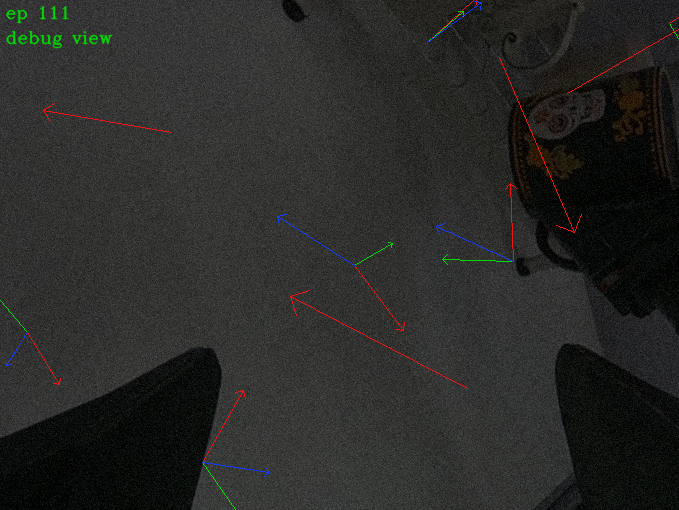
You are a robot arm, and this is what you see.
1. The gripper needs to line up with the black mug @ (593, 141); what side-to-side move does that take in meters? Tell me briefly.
About 0.150 m to the right, I think.
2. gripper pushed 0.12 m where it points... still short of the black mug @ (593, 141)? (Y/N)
Y.
